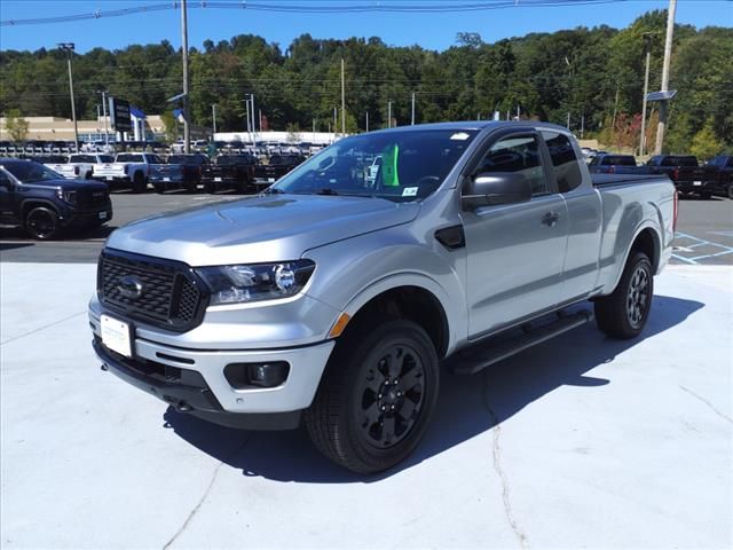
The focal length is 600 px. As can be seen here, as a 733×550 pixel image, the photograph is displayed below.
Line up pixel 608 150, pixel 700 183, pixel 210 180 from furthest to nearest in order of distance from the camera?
pixel 608 150 → pixel 210 180 → pixel 700 183

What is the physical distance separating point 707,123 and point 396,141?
69.7 meters

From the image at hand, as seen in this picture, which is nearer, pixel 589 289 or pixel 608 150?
pixel 589 289

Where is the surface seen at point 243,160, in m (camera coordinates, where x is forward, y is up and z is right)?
(27.92, 5.32, -5.75)

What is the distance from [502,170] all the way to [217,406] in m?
2.44

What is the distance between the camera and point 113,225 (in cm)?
1525

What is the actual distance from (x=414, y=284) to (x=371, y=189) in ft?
2.88

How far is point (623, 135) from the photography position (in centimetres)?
7719

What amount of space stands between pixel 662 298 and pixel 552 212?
12.1ft

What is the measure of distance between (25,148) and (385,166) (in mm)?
87655

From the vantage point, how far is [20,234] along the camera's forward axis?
14.1 metres

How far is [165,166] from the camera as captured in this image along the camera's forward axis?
87.1 feet

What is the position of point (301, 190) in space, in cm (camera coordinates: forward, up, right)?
(410, 58, -44)

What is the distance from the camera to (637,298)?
5.45m

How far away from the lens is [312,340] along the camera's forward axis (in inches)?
107

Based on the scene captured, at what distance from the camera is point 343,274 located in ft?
9.25

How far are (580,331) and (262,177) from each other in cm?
2142

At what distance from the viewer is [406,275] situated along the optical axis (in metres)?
3.12

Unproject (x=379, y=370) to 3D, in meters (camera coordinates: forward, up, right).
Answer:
(3.11, -0.50, 0.07)

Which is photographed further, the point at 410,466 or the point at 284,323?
the point at 410,466

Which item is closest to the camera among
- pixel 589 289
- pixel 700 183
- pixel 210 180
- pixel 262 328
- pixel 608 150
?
pixel 262 328

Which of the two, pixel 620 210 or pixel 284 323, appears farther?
pixel 620 210

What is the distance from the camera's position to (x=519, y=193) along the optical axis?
3.41 metres
